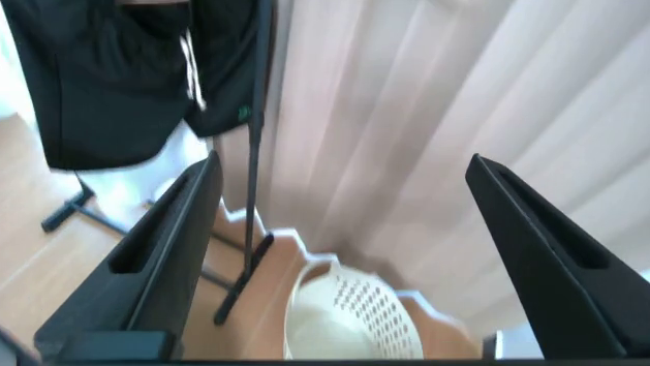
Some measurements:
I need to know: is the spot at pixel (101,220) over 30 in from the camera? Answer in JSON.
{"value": true}

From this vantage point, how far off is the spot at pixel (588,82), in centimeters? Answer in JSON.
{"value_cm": 51}

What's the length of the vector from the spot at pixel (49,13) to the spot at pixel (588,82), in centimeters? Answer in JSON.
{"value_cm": 81}

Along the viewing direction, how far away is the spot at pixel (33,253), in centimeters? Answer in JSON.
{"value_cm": 112}

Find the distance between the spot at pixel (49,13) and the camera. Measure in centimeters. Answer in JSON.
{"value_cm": 46}

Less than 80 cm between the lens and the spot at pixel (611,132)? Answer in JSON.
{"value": true}

